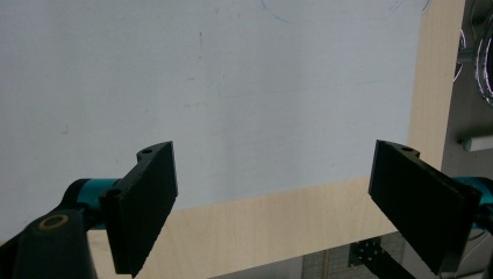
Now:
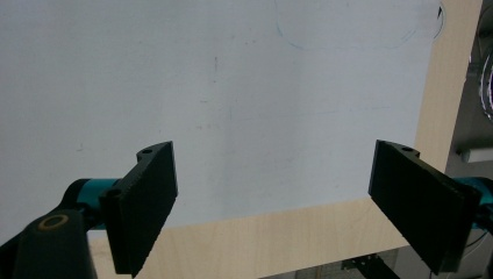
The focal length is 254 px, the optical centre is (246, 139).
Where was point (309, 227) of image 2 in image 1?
[308, 209]
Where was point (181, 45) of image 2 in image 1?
[165, 21]
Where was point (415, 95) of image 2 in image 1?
[408, 68]
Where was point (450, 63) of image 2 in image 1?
[441, 34]
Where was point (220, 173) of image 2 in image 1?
[212, 154]
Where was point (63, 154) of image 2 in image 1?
[48, 137]
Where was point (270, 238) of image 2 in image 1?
[268, 223]
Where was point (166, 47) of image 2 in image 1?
[149, 23]
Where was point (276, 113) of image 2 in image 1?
[265, 89]
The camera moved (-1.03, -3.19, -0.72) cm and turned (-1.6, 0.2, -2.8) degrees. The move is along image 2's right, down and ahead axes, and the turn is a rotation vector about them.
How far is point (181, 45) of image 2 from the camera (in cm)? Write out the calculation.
Match in image 1: (165, 21)
Lens distortion: small
Corrected for the turn = (165, 21) rotated by (1.6, -0.2, 2.8) degrees = (169, 8)
Disparity in y = 8 − 45 = -37 px
Pixels from centre = 8 − 139 = -131 px
Depth = (focal length × move down − pixels from centre × move ahead) ÷ disparity = (254 × (-3.19) − (-131) × (-0.72)) ÷ (-37) = (-810.26 − 94.32) ÷ (-37) = -904.58 ÷ (-37) = 24.4 cm
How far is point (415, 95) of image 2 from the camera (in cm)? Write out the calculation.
Match in image 1: (408, 68)
Lens distortion: small
Corrected for the turn = (408, 68) rotated by (1.6, -0.2, 2.8) degrees = (411, 69)
Disparity in y = 69 − 95 = -26 px
Pixels from centre = 69 − 139 = -70 px
Depth = (focal length × move down − pixels from centre × move ahead) ÷ disparity = (254 × (-3.19) − (-70) × (-0.72)) ÷ (-26) = (-810.26 − 50.4) ÷ (-26) = -860.66 ÷ (-26) = 33.1 cm
